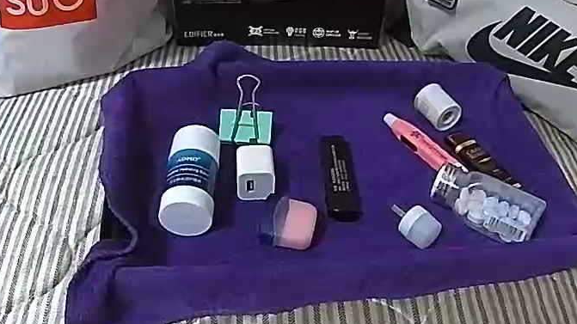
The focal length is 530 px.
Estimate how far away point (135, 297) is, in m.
0.30
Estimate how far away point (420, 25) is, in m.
0.50
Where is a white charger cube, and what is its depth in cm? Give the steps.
Pixel: (256, 174)
Edges: (255, 144), (255, 200)
Apparent span = 200 - 144 = 56 px
Physical span ~ 4.0 cm
Distance from the camera = focal length * physical span / apparent span = 530 * 4.0 / 56 = 37.9 cm
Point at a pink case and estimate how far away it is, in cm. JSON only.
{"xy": [294, 223], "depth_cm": 34.3}
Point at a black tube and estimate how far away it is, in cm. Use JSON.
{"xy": [340, 177], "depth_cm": 38.1}
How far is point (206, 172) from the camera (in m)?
0.35
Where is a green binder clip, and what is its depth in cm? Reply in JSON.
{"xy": [248, 122], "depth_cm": 40.9}
